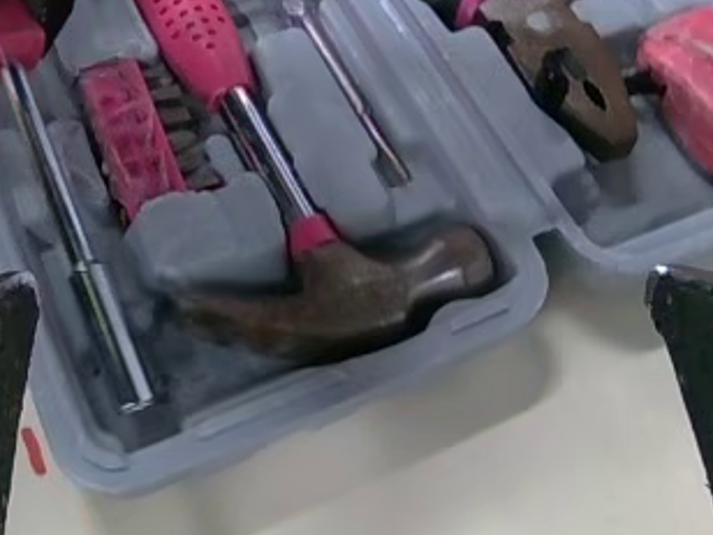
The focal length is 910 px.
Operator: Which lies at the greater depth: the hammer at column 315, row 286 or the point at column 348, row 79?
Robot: point at column 348, row 79
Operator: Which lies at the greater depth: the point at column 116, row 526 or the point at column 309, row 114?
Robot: point at column 309, row 114
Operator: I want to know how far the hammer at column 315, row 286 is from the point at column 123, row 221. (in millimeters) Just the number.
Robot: 52
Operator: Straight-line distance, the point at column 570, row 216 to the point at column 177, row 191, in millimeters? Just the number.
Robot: 97
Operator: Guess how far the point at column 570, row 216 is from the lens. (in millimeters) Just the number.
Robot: 227
